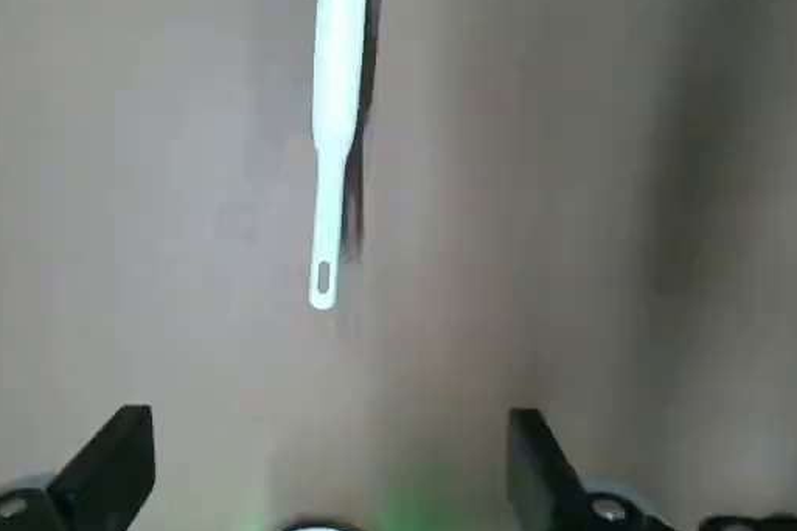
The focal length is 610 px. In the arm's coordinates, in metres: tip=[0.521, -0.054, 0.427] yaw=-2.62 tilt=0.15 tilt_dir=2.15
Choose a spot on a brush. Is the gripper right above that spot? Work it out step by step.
Brush: at (331, 137)
Where the gripper would land: (360, 153)
Gap right in the picture ≈ -0.024 m
Gap up in the picture ≈ 0.022 m
Picture right, in the arm's axes = (cos(yaw), sin(yaw)) = (cos(-2.62), sin(-2.62)) = (-0.867, -0.498)
Picture up, in the arm's axes = (-sin(yaw), cos(yaw)) = (0.498, -0.867)
Move = gap right × picture right + gap up × picture up = -0.024 × (-0.867, -0.498) + 0.022 × (0.498, -0.867) = (0.032, -0.007) m
Target = tip + move = (0.521, -0.054) + (0.032, -0.007) = (0.553, -0.061) m
Length of the move = √(0.032² + (-0.007)²) = 0.033 m
Lined up (within 0.02 m)? 0.033 ≥ 0.02, so no
